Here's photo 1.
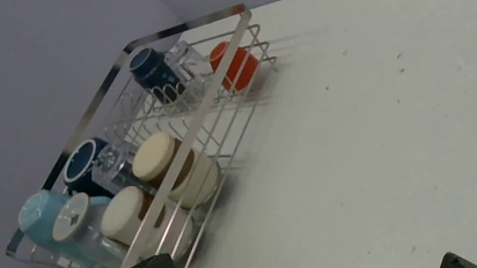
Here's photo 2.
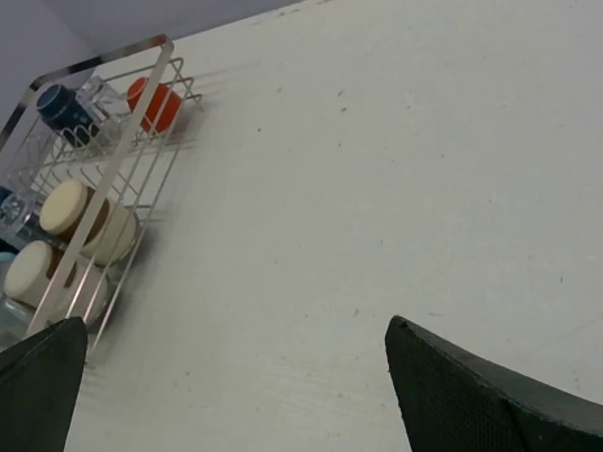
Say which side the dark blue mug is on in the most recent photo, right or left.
left
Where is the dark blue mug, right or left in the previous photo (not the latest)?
left
